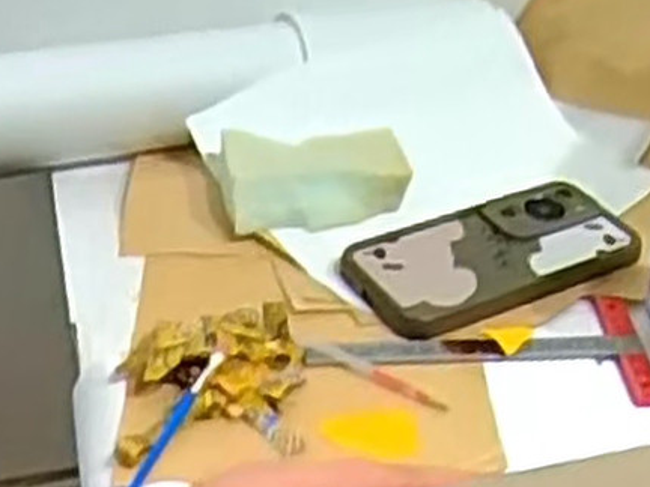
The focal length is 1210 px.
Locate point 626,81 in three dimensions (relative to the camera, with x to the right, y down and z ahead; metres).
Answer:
(0.224, -0.120, 0.880)

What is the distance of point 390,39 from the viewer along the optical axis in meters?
0.775

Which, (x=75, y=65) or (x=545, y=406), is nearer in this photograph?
(x=545, y=406)

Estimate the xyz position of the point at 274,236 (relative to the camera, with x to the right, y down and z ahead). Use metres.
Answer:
(-0.028, -0.004, 0.681)

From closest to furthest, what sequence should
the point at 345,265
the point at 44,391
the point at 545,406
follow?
the point at 545,406 < the point at 345,265 < the point at 44,391

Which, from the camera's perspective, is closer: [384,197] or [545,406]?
[545,406]

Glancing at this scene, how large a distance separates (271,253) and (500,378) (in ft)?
0.524

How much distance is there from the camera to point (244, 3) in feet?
2.514

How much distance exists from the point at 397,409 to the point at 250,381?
7.0 centimetres

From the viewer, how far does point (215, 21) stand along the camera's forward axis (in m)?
0.766

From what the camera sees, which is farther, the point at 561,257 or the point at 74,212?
the point at 74,212

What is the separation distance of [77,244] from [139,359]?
16.3cm

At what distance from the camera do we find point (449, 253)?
0.662 m

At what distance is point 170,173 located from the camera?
736 mm

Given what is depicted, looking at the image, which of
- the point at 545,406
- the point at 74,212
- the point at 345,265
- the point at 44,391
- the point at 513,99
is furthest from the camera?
the point at 44,391

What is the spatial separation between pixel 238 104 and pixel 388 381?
0.817 ft

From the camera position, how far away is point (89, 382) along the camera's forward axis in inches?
22.78

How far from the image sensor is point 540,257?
64.9 centimetres

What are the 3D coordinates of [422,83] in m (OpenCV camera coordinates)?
(0.064, -0.105, 0.792)

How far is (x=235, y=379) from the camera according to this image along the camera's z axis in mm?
563

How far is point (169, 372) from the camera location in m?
0.559

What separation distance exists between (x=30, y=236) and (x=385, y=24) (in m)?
0.274
